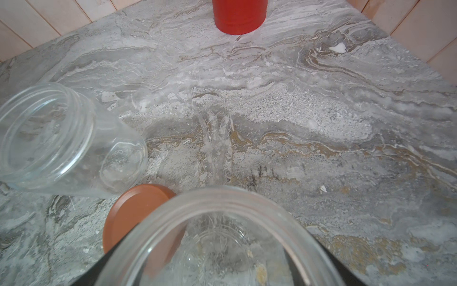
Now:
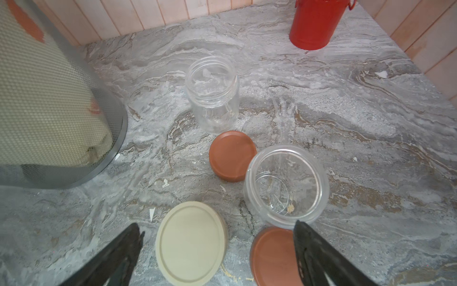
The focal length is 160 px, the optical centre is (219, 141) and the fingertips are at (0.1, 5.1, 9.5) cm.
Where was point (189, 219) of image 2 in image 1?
out of view
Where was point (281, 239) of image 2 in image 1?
out of view
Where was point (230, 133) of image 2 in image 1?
[135, 192]
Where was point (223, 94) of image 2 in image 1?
[57, 151]
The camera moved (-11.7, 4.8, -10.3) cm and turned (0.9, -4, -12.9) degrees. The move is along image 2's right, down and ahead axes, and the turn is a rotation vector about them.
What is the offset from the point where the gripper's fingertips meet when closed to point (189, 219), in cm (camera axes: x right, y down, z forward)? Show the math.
Same point in image 1: out of view, so can't triangulate
Depth by eye ≈ 19.0 cm
Right of the camera ≈ -3.6 cm
Down from the camera ≈ 8.7 cm
Offset = (right, down, depth) - fingertips = (-3.6, 8.7, 19.0) - (0.1, 5.1, 9.5) = (-3.7, 3.6, 9.5) cm
If I closed now, would that point be between the fingertips? no
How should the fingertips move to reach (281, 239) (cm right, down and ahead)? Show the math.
Same point in image 1: out of view, so can't triangulate
Depth by eye ≈ 21.7 cm
Right of the camera ≈ 8.5 cm
Down from the camera ≈ 12.5 cm
Offset = (right, down, depth) - fingertips = (8.5, 12.5, 21.7) - (0.1, 5.1, 9.5) = (8.4, 7.4, 12.2) cm
If I closed now, would that point be between the fingertips? no
